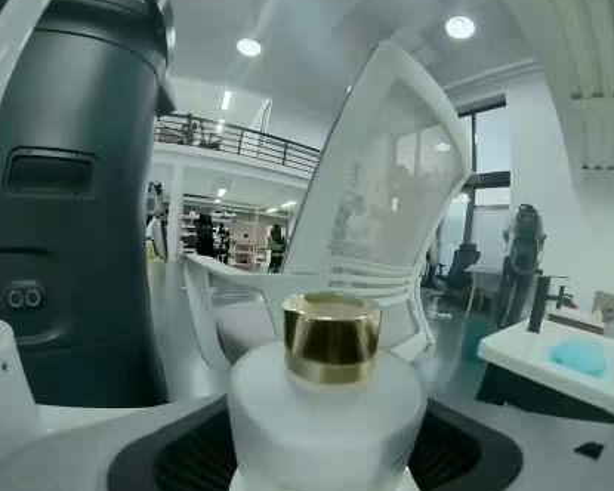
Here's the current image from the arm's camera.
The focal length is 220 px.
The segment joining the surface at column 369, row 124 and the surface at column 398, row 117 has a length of 0.055 m.
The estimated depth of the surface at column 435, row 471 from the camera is 0.055 m.
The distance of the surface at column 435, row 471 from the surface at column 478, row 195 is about 5.421 m.
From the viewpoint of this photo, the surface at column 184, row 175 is 4.786 m away.
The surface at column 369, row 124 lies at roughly 0.268 m from the camera.
